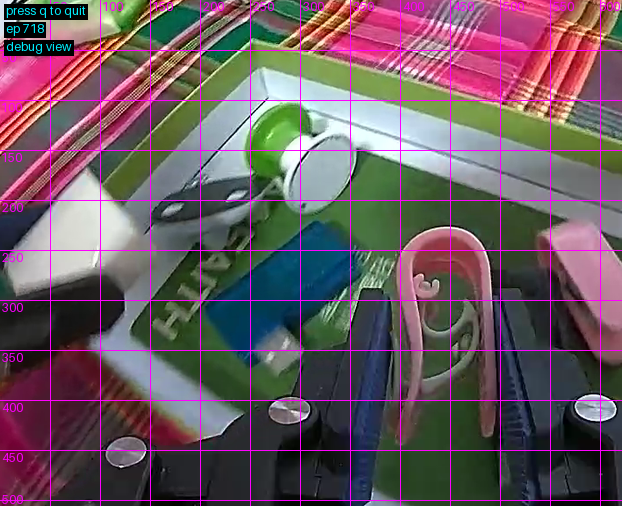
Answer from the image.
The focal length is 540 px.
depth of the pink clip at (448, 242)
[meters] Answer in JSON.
{"estimate_m": 0.118}
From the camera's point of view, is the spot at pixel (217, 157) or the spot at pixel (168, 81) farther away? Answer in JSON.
{"estimate": "spot at pixel (168, 81)"}
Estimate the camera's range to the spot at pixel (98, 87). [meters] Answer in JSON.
{"estimate_m": 0.302}
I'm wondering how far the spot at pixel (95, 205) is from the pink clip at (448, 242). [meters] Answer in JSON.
{"estimate_m": 0.095}
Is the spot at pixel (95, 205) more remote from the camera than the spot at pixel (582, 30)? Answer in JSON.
{"estimate": false}
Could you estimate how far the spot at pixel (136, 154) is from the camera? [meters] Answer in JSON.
{"estimate_m": 0.204}
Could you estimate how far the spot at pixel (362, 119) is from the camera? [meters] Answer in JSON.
{"estimate_m": 0.227}
